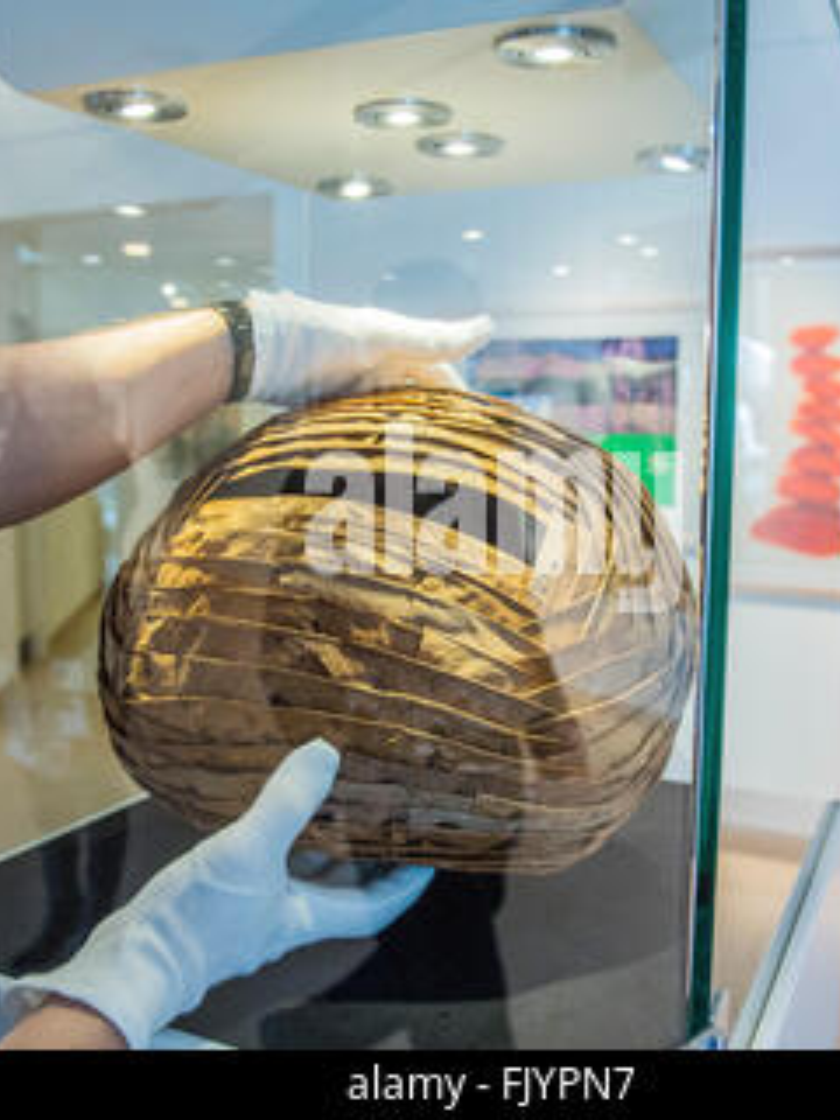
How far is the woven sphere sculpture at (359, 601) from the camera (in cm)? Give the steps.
Edges: (100, 631), (695, 631)
Real span ≈ 26.1 cm
Apparent span = 695 - 100 = 595 px
Focal length ≈ 1040 px
Distance from the camera = focal length × real span / apparent span = 1040 × 26.1 / 595 = 45.6 cm
